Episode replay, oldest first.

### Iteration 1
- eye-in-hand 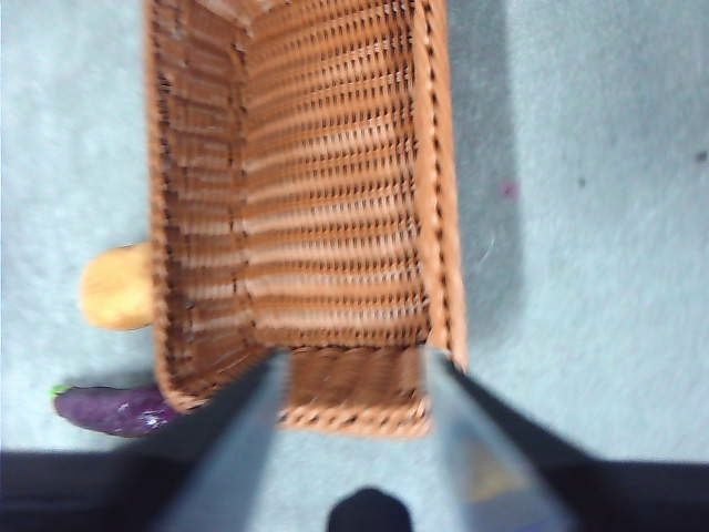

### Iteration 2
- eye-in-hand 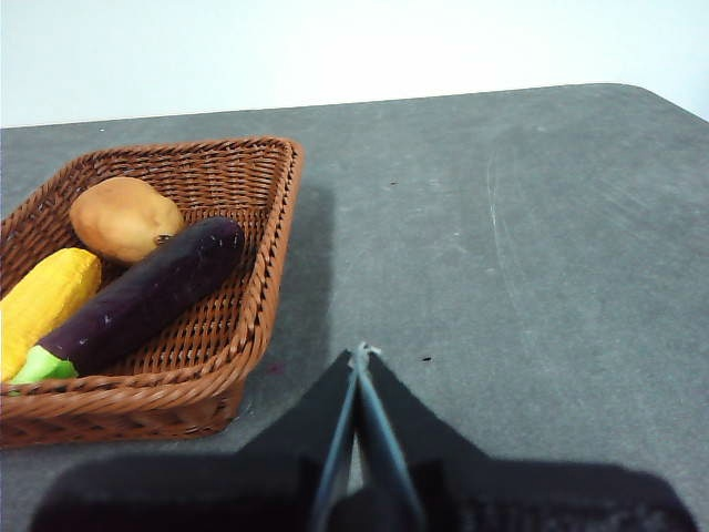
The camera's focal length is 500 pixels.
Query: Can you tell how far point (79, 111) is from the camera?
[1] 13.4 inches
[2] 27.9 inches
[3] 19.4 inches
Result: 2
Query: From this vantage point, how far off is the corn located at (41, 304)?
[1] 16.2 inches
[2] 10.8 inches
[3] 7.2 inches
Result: 2
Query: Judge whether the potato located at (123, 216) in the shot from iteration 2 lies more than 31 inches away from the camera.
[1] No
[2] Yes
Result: 1
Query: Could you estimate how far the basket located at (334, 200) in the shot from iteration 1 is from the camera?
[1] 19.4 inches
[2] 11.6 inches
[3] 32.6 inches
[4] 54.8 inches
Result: 2
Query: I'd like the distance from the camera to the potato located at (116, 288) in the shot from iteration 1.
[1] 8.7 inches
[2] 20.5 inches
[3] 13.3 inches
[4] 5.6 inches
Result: 3
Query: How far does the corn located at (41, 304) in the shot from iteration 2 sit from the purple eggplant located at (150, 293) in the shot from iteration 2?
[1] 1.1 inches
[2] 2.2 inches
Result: 2
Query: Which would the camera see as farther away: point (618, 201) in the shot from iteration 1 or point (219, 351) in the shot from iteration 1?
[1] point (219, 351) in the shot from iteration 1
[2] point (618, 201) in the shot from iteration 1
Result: 1
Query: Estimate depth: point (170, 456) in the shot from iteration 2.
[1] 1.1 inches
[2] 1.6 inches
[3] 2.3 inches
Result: 3
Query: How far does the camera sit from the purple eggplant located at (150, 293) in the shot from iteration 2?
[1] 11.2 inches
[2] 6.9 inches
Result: 1
